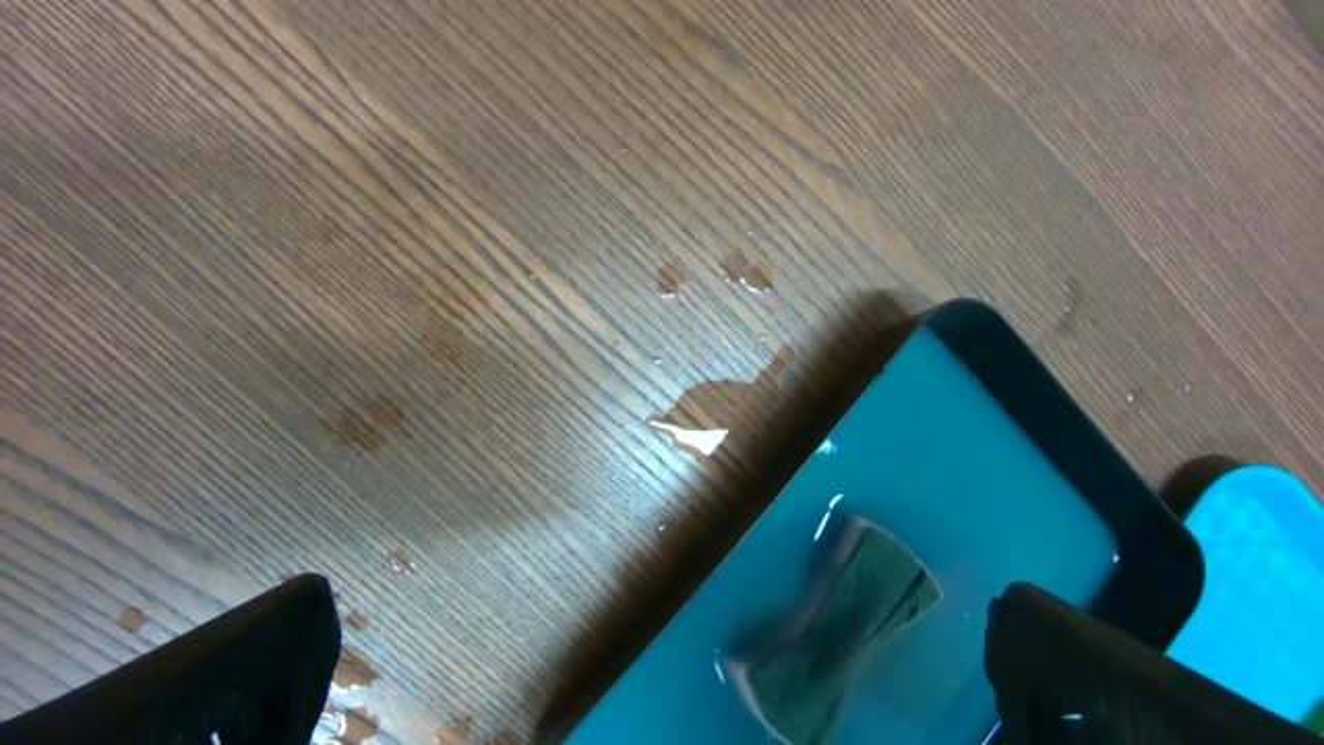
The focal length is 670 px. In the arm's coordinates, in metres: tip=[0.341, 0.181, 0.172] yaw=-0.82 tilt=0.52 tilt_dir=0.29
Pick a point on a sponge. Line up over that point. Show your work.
Sponge: at (797, 663)
Going straight down, the gripper lands at: (553, 459)
Gap right in the image ~ 0.095 m
Gap up in the image ~ -0.080 m
Image right, in the arm's axes = (cos(yaw), sin(yaw)) = (cos(-0.82), sin(-0.82)) = (0.682, -0.731)
Image up, in the arm's axes = (-sin(yaw), cos(yaw)) = (0.731, 0.682)
Move = gap right * image right + gap up * image up = 0.095 * (0.682, -0.731) + (-0.080) * (0.731, 0.682) = (0.006, -0.124) m
Goal = tip + move = (0.341, 0.181) + (0.006, -0.124) = (0.347, 0.057) m
Length of the move = sqrt(0.006**2 + (-0.124)**2) = 0.124 m
Lined up to begin with (within 0.02 m)? 0.124 >= 0.02, so no
